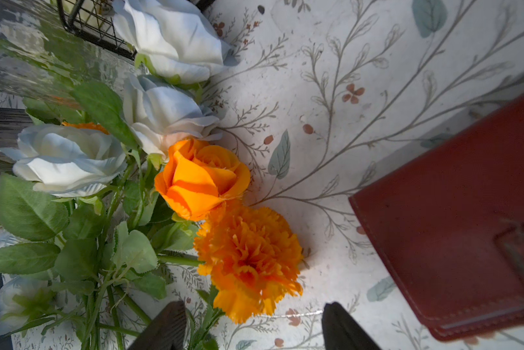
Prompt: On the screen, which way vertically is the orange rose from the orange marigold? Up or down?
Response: up

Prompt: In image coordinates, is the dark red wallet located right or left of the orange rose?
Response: right

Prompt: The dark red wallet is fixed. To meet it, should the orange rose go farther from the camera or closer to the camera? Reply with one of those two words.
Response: closer

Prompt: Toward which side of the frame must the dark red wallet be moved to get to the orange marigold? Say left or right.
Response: left

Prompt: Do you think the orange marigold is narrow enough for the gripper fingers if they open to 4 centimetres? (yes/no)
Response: No

